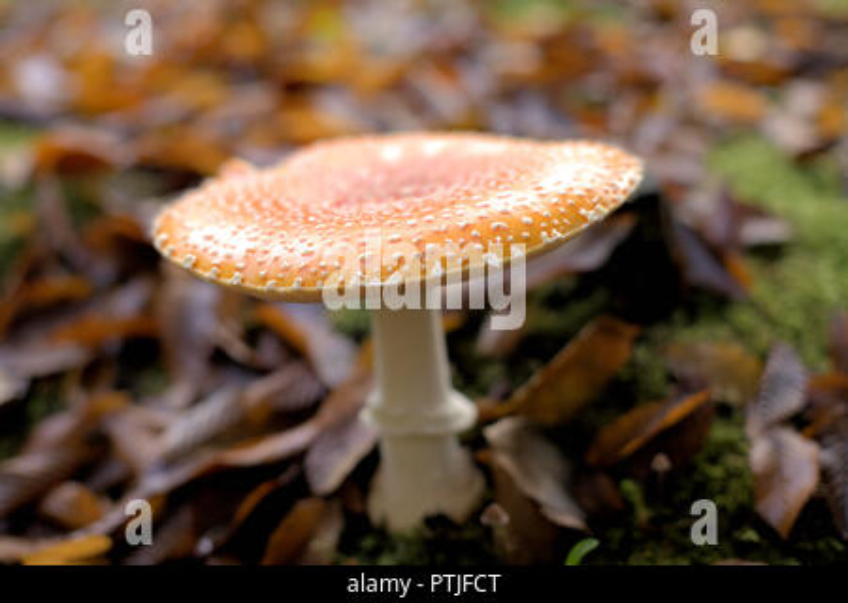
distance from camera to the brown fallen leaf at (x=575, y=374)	0.353 metres.
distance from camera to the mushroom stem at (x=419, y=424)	0.337 metres.
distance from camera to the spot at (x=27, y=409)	0.400 metres.
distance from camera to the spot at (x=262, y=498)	0.343 metres.
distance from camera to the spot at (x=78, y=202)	0.461 metres.
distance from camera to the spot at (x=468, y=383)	0.382 metres.
